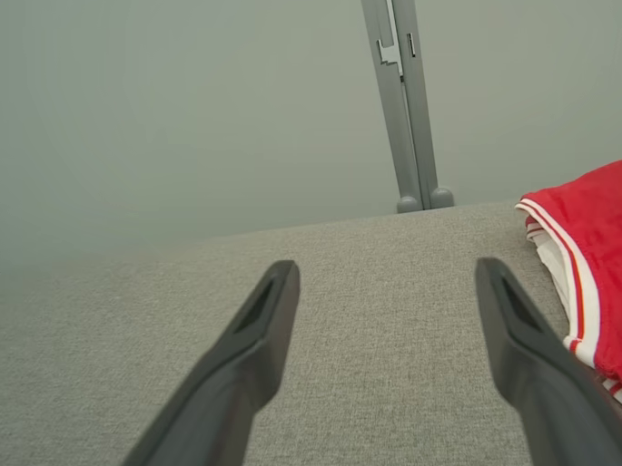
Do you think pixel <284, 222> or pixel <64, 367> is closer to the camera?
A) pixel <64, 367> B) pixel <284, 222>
A)
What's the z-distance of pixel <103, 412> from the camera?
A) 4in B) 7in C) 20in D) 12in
D)
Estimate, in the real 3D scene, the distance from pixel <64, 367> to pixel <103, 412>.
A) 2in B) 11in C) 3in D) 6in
C)
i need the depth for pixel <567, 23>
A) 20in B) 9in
A)
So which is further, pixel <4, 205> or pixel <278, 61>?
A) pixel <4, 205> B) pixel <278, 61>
A)
